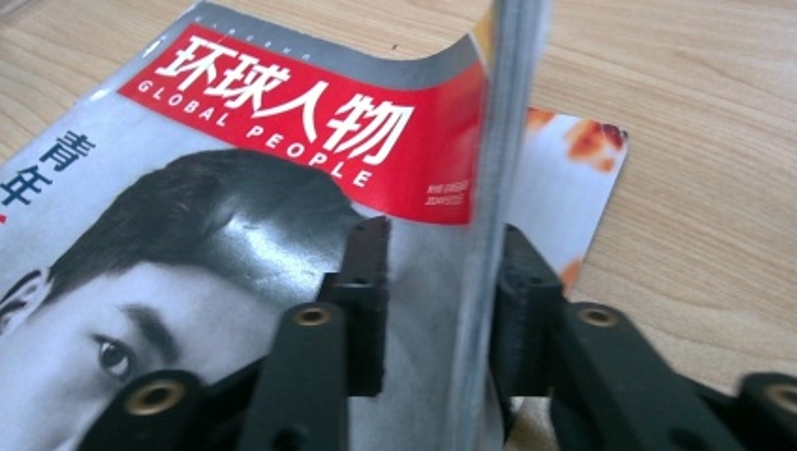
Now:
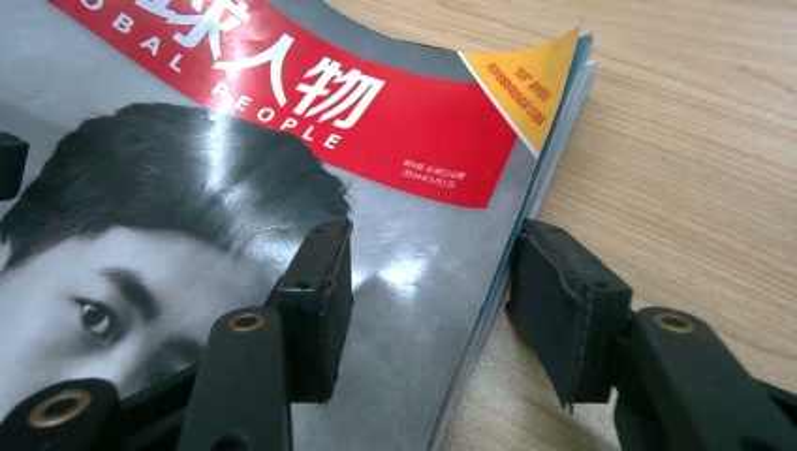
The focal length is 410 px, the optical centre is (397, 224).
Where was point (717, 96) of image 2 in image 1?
[655, 79]
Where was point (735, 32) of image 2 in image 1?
[677, 22]
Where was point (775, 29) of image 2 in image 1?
[712, 18]
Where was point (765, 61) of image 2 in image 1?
[701, 47]
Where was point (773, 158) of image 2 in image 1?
[701, 133]
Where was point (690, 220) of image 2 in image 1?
[622, 189]
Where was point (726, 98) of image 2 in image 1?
[663, 81]
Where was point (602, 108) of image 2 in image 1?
[549, 91]
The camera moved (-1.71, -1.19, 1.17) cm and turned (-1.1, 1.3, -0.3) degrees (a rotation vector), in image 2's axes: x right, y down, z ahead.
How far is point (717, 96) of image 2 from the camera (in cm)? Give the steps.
Match in image 1: (655, 79)
Lens distortion: small
Corrected for the turn = (655, 79) rotated by (1.1, -1.3, 0.3) degrees = (645, 73)
Parallax in x = 645 - 717 = -72 px
Pixels from centre = 645 - 397 = 248 px
Depth = (focal length * move right - pixels from centre * move ahead) / parallax = (410 * (-1.71) - 248 * 1.17) / (-72) = (-701.1 - 290.16) / (-72) = -991.26 / (-72) = 13.8 cm
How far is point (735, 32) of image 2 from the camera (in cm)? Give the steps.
Match in image 1: (677, 22)
Lens distortion: small
Corrected for the turn = (677, 22) rotated by (1.1, -1.3, 0.3) degrees = (667, 17)
Parallax in x = 667 - 735 = -68 px
Pixels from centre = 667 - 397 = 270 px
Depth = (focal length * move right - pixels from centre * move ahead) / parallax = (410 * (-1.71) - 270 * 1.17) / (-68) = (-701.1 - 315.9) / (-68) = -1017 / (-68) = 15.0 cm
